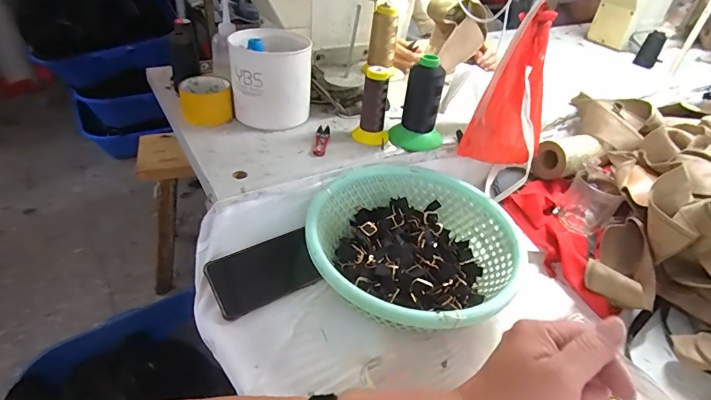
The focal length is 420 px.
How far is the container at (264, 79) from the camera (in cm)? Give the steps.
Edge pixels: (269, 28), (269, 131)
Physical span: about 16.9 cm
Apparent span = 131 - 28 = 103 px
Distance from the camera = focal length * physical span / apparent span = 420 * 16.9 / 103 = 68.9 cm
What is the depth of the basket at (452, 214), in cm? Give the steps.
Edge pixels: (306, 247), (522, 247)
Physical span: about 28.1 cm
Apparent span = 522 - 306 = 216 px
Distance from the camera = focal length * physical span / apparent span = 420 * 28.1 / 216 = 54.6 cm
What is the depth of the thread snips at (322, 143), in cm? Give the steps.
Edge pixels: (326, 125), (318, 156)
Physical span: about 5.1 cm
Apparent span = sqrt((326 - 318)^2 + (156 - 125)^2) = 32 px
Distance from the camera = focal length * physical span / apparent span = 420 * 5.1 / 32 = 66.9 cm
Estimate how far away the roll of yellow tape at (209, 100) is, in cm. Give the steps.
Edge pixels: (179, 100), (232, 100)
Physical span: about 9.0 cm
Apparent span = 232 - 179 = 53 px
Distance from the camera = focal length * physical span / apparent span = 420 * 9.0 / 53 = 71.3 cm
